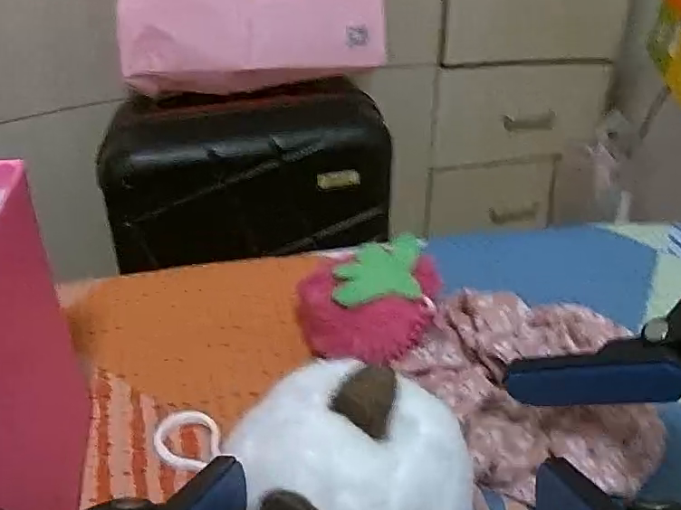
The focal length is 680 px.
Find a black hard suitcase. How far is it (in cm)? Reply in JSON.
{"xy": [278, 172], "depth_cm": 74.6}
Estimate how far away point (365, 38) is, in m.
0.748
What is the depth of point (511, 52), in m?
1.005
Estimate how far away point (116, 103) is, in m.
0.843
